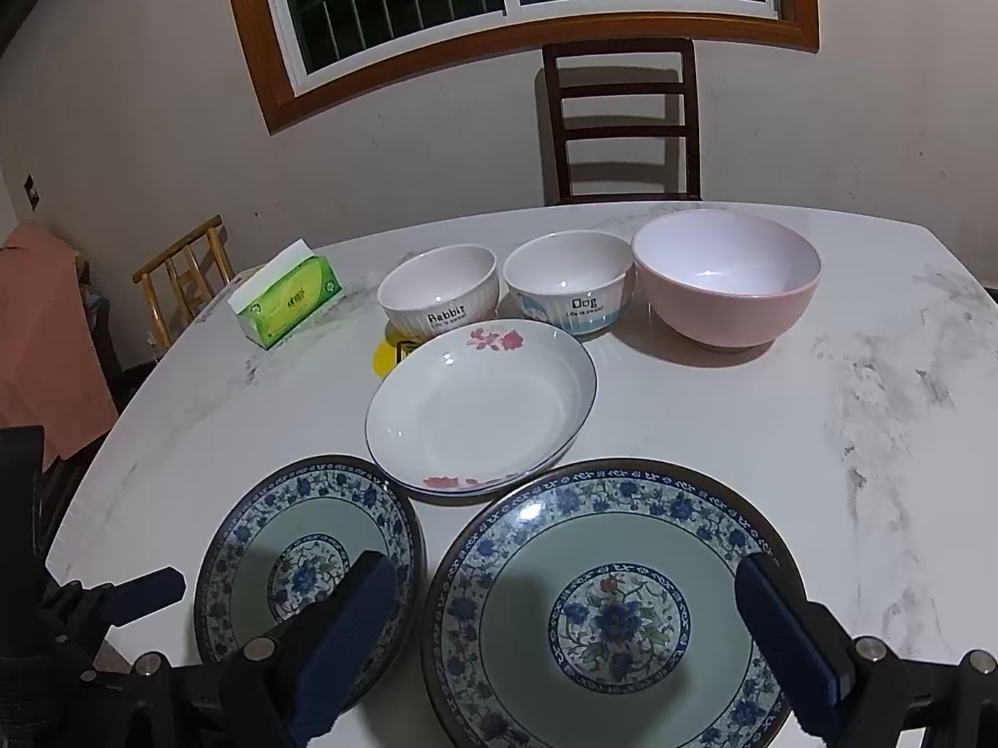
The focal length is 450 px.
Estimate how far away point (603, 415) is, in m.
0.32
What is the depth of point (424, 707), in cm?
20.0
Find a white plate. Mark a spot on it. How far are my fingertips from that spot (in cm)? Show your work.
Where the fingertips would meet: pixel (567, 549), depth: about 12.9 cm
White plate: pixel (484, 403), depth: about 34.1 cm
Ahead = object depth - fingertip depth = 34.1 - 12.9 = 21.2 cm
Right of the fingertips: about -6.2 cm
Down from the fingertips: about -5.4 cm
Straight-line distance = sqrt(ahead^2 + right^2 + down^2) = sqrt(21.2^2 + (-6.2)^2 + (-5.4)^2) = 22.7 cm
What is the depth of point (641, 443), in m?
0.30
